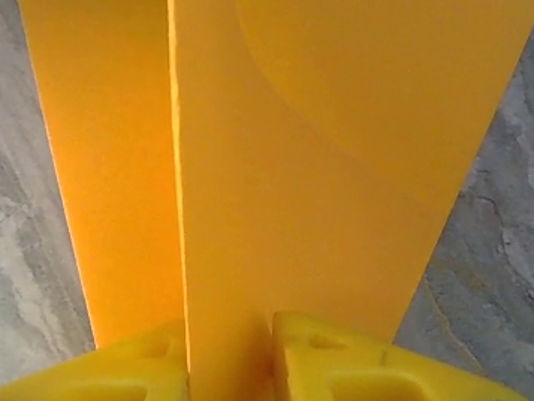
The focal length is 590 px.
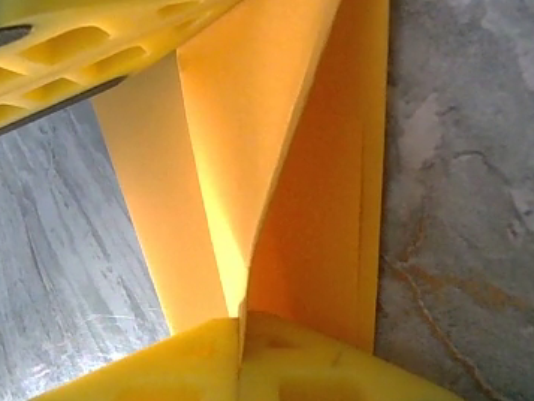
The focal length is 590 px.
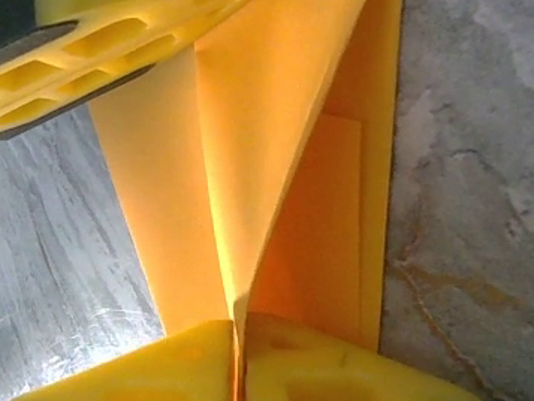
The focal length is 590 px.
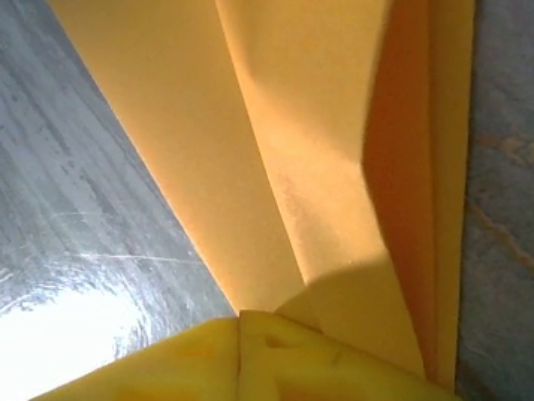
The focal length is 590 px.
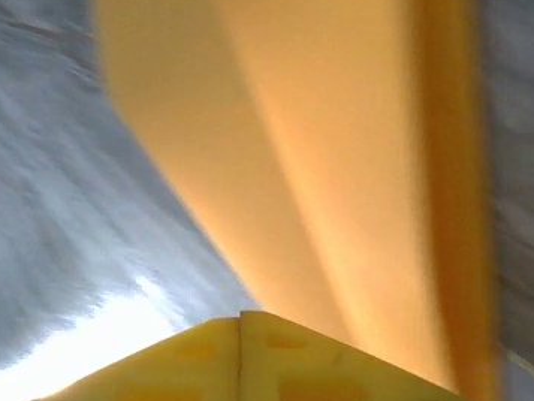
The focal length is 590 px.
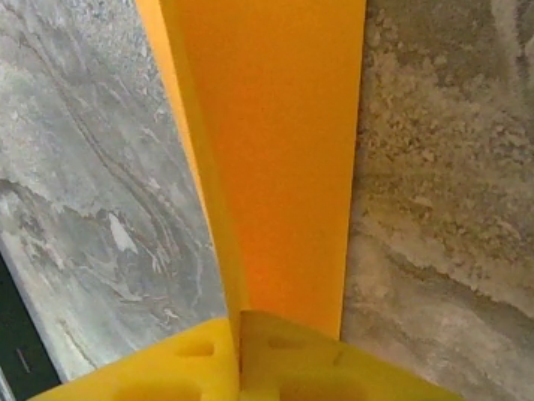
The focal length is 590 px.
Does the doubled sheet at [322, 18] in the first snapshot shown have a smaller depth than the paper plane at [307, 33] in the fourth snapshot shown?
no

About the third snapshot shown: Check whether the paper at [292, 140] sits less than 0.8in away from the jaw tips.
no

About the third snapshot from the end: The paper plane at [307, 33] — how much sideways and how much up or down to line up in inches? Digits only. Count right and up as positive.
0.3, 2.0

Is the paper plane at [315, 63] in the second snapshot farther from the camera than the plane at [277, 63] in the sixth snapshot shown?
no

